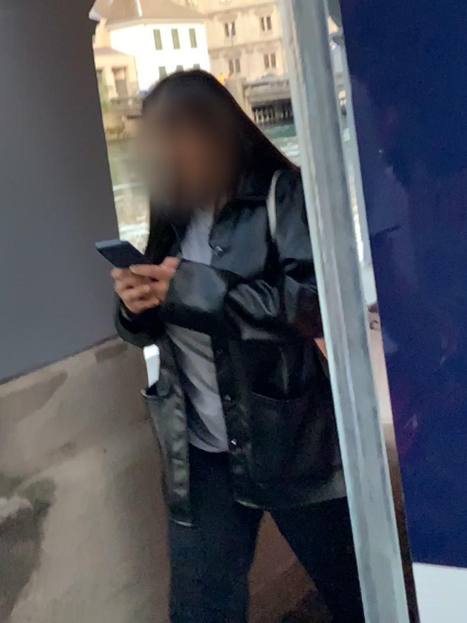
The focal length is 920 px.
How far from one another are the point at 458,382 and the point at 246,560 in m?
1.88

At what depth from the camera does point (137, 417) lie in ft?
7.42

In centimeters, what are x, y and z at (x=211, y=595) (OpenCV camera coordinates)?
(-4, 57, 191)

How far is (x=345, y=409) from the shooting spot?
0.58 meters

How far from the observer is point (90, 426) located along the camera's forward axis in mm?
2128

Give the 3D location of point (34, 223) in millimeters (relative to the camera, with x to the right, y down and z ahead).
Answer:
(-437, -194, 2019)

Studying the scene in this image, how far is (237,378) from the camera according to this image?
5.79 feet

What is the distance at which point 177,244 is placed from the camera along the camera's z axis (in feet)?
5.70

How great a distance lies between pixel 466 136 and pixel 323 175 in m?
0.09

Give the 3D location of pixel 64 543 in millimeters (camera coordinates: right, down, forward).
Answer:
(-362, 495, 2030)

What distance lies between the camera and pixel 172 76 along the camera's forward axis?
1.74 meters

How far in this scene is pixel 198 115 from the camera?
1.72 m

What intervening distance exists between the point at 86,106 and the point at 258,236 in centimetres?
69

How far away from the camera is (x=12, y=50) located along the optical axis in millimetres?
1940

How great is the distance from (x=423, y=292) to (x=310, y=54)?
15cm

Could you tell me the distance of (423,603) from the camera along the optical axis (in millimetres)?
583
